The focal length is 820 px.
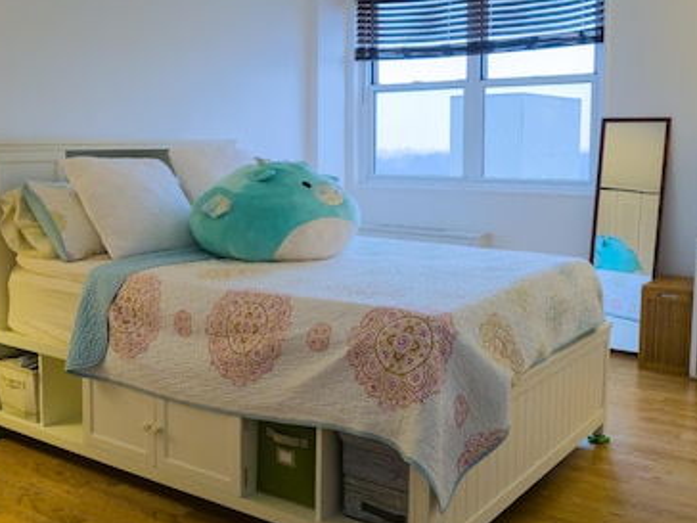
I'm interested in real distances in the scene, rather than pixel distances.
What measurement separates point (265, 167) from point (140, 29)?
1.55m

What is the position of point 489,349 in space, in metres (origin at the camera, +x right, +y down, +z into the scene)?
(0.40, 0.25, 2.40)

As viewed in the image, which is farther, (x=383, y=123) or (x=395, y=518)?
(x=383, y=123)

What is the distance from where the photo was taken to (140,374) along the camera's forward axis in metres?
2.70

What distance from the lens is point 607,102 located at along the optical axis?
481cm

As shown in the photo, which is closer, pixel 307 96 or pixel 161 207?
pixel 161 207

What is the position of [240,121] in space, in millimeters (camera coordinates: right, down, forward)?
(-664, -857, 4937)

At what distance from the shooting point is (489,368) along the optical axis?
230 centimetres

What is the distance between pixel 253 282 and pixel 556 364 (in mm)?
1062

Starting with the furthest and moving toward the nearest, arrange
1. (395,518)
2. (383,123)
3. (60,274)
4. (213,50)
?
1. (383,123)
2. (213,50)
3. (60,274)
4. (395,518)

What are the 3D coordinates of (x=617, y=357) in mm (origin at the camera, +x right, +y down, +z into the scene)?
(1491, 528, 4743)

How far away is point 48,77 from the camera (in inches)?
149

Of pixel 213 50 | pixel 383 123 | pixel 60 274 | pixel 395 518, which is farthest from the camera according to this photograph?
pixel 383 123

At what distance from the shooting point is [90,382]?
113 inches

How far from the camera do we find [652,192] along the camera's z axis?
4.69m

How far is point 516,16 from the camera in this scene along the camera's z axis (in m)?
5.09

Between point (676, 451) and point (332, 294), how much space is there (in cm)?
169

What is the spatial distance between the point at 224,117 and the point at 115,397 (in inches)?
94.7

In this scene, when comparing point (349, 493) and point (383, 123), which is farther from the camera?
point (383, 123)

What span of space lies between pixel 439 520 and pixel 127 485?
3.96 feet

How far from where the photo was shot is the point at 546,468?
9.54 ft

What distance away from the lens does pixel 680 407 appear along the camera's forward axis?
3860 millimetres

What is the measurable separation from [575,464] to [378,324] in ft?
4.39
